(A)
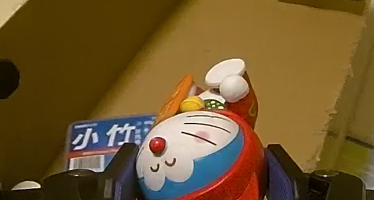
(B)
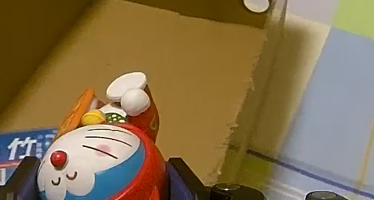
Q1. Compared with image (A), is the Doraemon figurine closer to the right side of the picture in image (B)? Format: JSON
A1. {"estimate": "no"}

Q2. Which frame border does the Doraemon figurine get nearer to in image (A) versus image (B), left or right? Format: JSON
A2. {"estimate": "right"}

